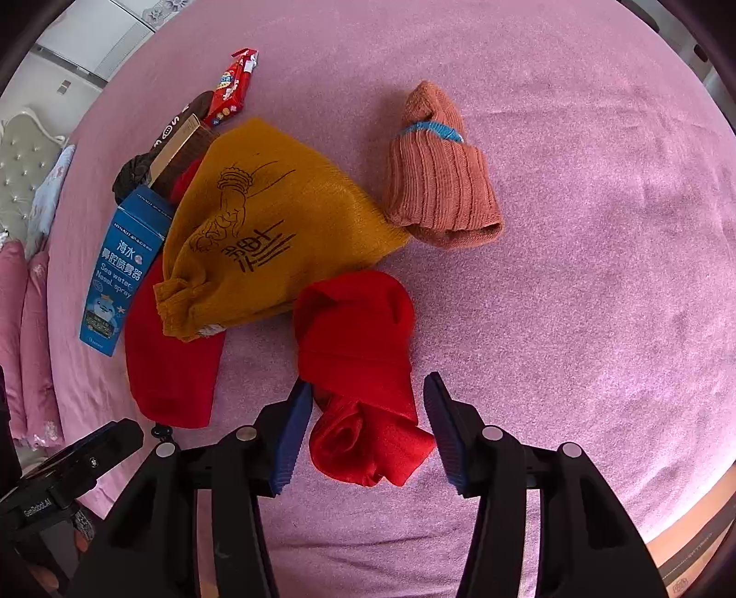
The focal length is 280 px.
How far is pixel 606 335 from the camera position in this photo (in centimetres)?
10.7

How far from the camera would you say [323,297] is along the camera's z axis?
0.383 feet

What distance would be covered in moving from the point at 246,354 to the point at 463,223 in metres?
0.146

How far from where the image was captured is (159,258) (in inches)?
6.21

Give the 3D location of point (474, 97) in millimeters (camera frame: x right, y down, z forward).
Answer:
(70, -137, 136)

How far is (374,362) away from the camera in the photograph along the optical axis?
10.7 cm

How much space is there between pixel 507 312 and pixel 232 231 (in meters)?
0.138

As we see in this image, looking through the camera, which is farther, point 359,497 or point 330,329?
point 359,497

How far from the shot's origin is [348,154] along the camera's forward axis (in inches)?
6.19

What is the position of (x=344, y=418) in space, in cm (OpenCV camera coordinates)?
(-0.9, 4.5, 11.1)

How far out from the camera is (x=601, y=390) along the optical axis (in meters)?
0.106

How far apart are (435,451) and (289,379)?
9.2cm

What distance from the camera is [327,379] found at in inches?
4.10

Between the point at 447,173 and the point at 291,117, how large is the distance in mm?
146

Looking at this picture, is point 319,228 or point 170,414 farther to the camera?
point 170,414

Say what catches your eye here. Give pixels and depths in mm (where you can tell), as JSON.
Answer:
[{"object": "red candy wrapper", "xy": [232, 85], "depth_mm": 184}, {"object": "orange sock", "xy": [437, 183], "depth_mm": 105}, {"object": "yellow pouch", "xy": [272, 226], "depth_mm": 123}, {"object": "rolled red sock", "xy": [359, 349], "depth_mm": 108}, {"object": "padded headboard", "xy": [23, 156]}]

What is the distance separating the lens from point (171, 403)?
15.8 cm
